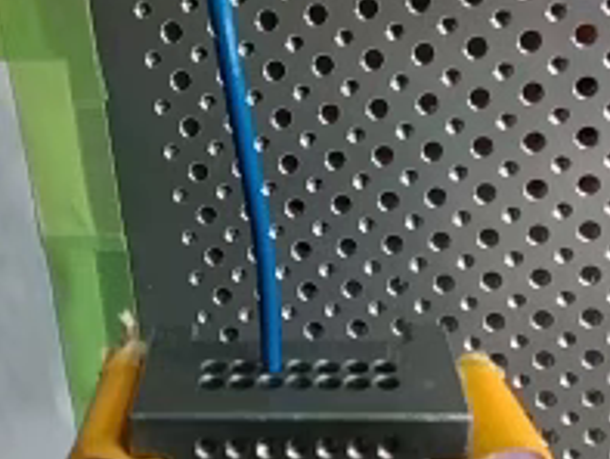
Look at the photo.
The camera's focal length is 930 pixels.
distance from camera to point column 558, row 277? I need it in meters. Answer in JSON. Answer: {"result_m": 0.398}
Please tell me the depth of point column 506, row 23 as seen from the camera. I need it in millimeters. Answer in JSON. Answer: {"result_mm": 361}
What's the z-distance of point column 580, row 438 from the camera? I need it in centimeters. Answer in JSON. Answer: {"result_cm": 42.7}
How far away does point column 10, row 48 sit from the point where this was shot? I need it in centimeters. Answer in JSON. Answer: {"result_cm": 39.3}
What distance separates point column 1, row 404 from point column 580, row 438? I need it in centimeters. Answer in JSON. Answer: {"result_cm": 28.6}
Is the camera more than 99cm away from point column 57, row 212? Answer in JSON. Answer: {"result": false}
